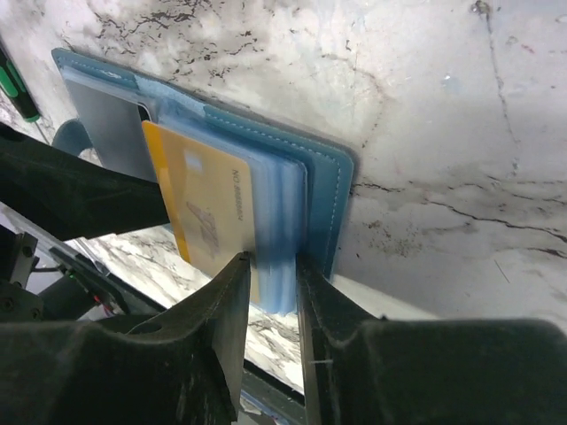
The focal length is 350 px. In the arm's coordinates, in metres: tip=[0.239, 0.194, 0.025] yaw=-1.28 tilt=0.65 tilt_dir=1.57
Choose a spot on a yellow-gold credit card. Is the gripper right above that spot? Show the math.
Yellow-gold credit card: at (205, 183)
Going straight down, the gripper lands at: (272, 260)
Error right in the picture ~ -0.028 m
Error up in the picture ~ 0.031 m
Picture right, in the arm's axes = (cos(yaw), sin(yaw)) = (cos(-1.28), sin(-1.28)) = (0.287, -0.958)
Picture up, in the arm's axes = (-sin(yaw), cos(yaw)) = (0.958, 0.287)
Move = error right * picture right + error up * picture up = -0.028 * (0.287, -0.958) + 0.031 * (0.958, 0.287) = (0.022, 0.036) m
Target = tip + move = (0.239, 0.194) + (0.022, 0.036) = (0.261, 0.230) m
Length of the move = sqrt(0.022**2 + 0.036**2) = 0.042 m
Lined up (within 0.02 m)? 0.042 >= 0.02, so no
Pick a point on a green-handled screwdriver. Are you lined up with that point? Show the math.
Green-handled screwdriver: at (16, 93)
Going straight down, the gripper lands at: (272, 260)
Error right in the picture ~ -0.212 m
Error up in the picture ~ 0.031 m
Picture right, in the arm's axes = (cos(yaw), sin(yaw)) = (cos(-1.28), sin(-1.28)) = (0.287, -0.958)
Picture up, in the arm's axes = (-sin(yaw), cos(yaw)) = (0.958, 0.287)
Move = error right * picture right + error up * picture up = -0.212 * (0.287, -0.958) + 0.031 * (0.958, 0.287) = (-0.031, 0.212) m
Target = tip + move = (0.239, 0.194) + (-0.031, 0.212) = (0.208, 0.406) m
Length of the move = sqrt((-0.031)**2 + 0.212**2) = 0.214 m
Lined up (within 0.02 m)? 0.214 >= 0.02, so no
